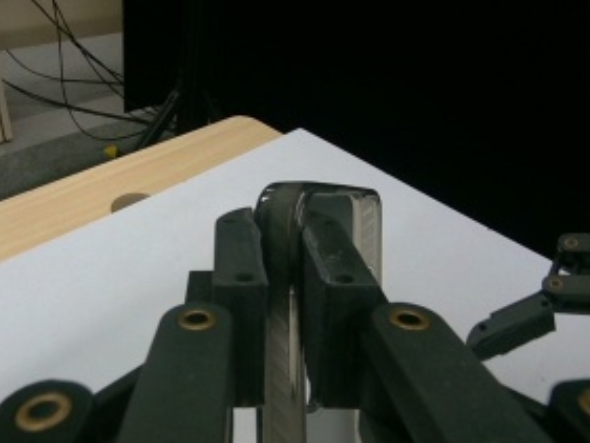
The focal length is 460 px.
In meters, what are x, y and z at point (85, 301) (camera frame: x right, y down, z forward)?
(-0.154, 0.059, 0.318)

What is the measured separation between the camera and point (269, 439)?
97mm

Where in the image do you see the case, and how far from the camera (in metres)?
(282,378), 0.097 metres

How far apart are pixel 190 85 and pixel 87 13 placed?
48.7 cm

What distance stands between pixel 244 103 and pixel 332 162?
0.908 metres

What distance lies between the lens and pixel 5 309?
0.973 feet

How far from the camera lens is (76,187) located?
438mm

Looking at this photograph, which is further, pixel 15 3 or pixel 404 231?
pixel 15 3

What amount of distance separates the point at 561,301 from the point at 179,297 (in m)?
0.241

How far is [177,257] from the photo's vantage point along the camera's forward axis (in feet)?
1.219

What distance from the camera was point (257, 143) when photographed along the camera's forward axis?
1.882 ft

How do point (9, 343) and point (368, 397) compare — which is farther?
point (9, 343)

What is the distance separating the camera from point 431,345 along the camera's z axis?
0.067 m

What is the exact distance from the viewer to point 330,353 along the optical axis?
80mm

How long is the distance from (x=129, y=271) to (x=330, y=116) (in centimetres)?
92.1

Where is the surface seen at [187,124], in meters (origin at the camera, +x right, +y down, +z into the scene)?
(-0.355, -0.319, 1.470)

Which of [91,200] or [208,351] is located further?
[91,200]

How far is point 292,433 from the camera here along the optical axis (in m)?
0.096
